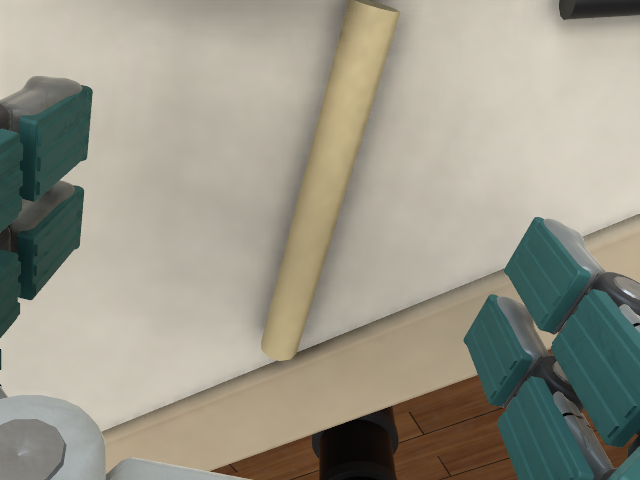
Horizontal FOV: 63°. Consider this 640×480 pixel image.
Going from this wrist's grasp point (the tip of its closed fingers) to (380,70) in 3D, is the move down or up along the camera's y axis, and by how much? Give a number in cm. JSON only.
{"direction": "up", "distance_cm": 5.0}

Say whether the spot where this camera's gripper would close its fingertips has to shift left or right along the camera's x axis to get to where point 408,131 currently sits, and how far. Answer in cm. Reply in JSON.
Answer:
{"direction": "right", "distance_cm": 3.6}

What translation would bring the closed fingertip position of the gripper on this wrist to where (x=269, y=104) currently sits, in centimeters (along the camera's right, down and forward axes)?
(-1.3, -4.4, 3.1)

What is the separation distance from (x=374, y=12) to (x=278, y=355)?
0.136 meters

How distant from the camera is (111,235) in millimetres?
206

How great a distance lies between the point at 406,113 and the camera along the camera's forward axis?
181mm

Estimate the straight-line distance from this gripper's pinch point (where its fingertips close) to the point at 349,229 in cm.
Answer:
5.8

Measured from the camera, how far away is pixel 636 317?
110 millimetres

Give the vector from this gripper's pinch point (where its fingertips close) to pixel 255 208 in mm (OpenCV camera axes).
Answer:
(-20, -9, 51)

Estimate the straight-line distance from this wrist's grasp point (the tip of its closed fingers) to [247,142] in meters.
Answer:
0.054

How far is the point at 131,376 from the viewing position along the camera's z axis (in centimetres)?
24.5

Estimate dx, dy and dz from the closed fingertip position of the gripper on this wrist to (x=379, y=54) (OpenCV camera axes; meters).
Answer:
(0.023, -0.053, 0.009)

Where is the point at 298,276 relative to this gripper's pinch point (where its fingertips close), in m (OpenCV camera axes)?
(-0.003, 0.017, 0.049)

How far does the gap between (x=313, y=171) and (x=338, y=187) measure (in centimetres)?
1.0

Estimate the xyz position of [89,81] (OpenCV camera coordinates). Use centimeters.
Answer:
(-7.7, -5.3, 17.6)

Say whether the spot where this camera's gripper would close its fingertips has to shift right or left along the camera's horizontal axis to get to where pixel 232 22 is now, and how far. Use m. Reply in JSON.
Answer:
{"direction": "left", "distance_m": 0.023}

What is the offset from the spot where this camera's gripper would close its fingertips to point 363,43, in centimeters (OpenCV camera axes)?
(1.8, -5.5, 0.6)

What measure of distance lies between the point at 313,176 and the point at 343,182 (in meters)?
0.011

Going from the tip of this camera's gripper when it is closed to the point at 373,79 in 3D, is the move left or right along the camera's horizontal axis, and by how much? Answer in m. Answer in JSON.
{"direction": "right", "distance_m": 0.021}

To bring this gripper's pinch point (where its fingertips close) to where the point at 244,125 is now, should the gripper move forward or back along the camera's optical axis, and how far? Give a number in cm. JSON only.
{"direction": "forward", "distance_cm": 3.5}
